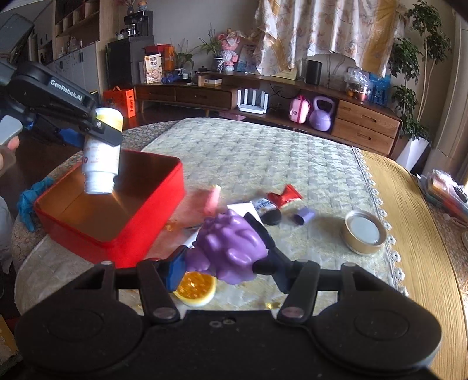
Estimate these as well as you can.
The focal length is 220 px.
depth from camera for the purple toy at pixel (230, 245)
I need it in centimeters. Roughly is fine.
11
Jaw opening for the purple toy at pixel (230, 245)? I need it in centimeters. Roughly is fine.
4
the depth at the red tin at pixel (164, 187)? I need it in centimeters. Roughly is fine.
27
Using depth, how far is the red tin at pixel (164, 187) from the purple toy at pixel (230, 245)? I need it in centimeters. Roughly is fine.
18
